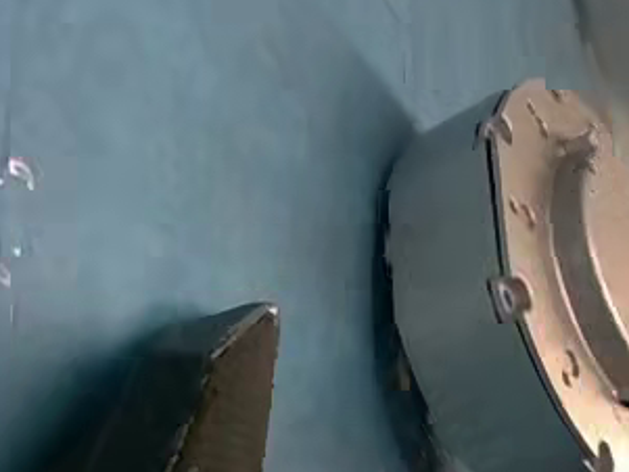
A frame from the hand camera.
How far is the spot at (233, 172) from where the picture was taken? 125 millimeters
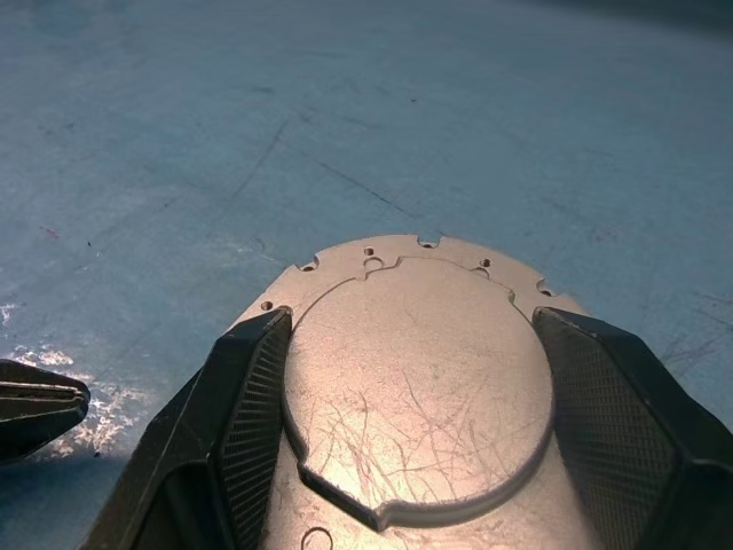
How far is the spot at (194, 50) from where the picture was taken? 306 millimeters
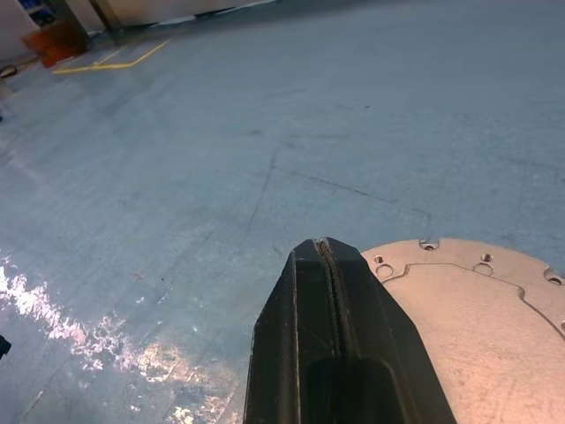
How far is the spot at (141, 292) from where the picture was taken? 196 millimeters
